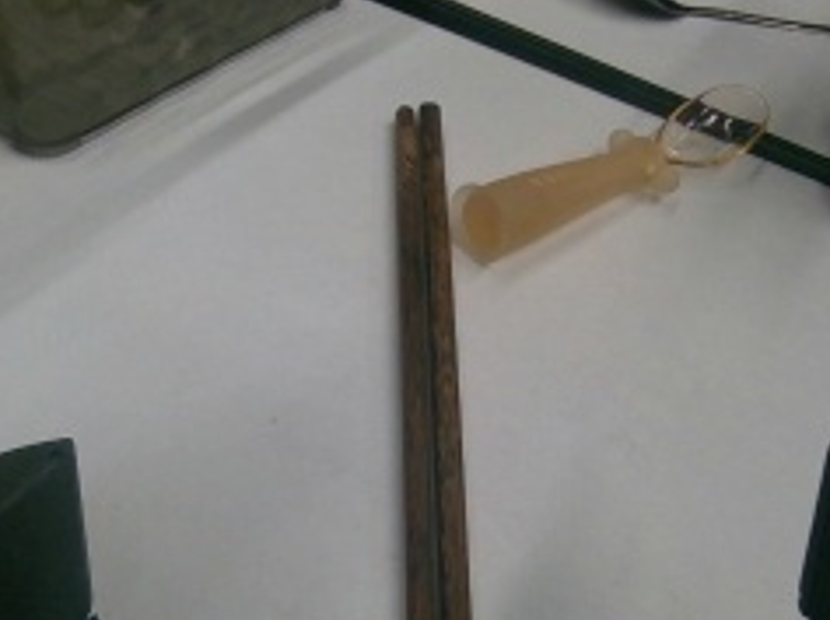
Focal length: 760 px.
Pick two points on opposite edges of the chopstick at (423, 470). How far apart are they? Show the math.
True size ≈ 1.2 cm
Endpoints: (404, 471), (460, 469)
Size in pixels = √((460 - 404)² + (471 - 469)²) = 56 px
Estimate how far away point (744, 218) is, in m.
0.24
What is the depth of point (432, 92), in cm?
25.8
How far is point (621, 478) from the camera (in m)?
0.17
